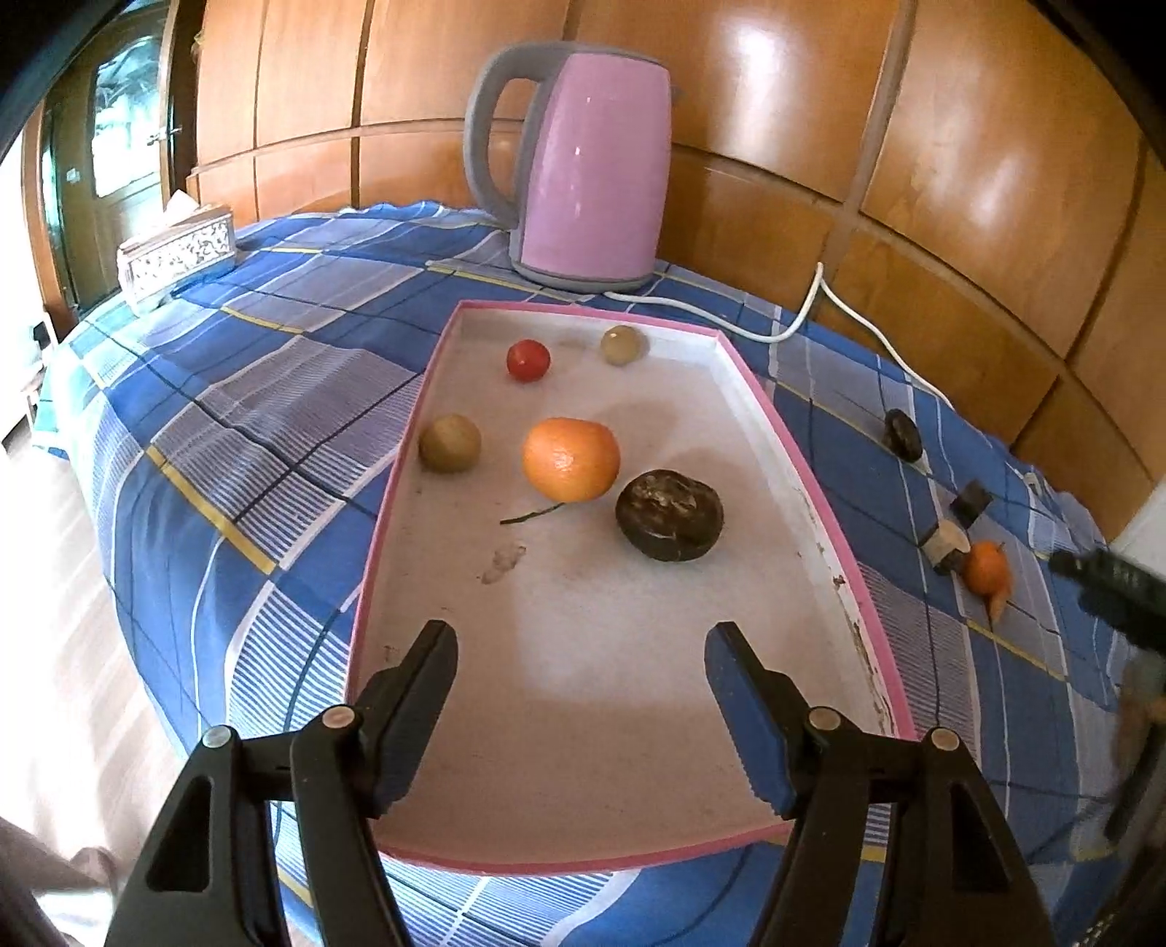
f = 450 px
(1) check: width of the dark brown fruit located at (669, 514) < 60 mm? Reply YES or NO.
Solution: YES.
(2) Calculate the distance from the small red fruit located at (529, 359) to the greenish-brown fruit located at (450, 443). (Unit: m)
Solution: About 0.086 m.
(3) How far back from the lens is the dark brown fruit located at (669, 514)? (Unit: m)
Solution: About 0.177 m.
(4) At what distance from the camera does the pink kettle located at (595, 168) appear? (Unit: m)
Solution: About 0.298 m.
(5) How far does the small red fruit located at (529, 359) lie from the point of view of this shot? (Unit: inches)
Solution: About 9.9 in.
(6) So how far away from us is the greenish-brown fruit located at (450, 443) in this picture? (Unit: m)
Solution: About 0.194 m.
